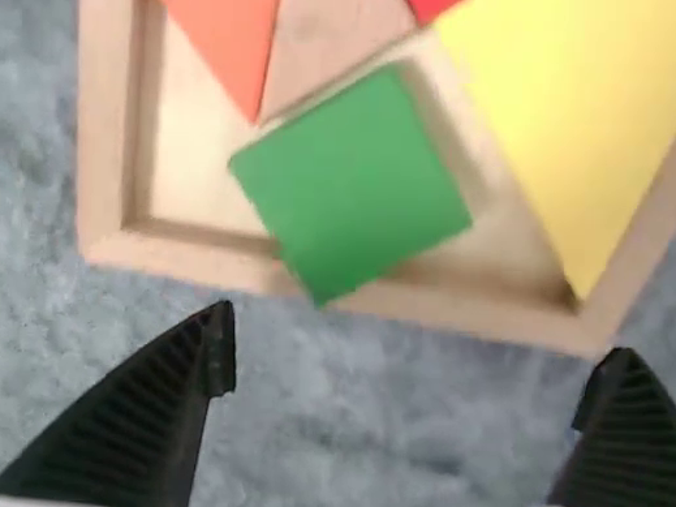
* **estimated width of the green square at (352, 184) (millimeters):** 38
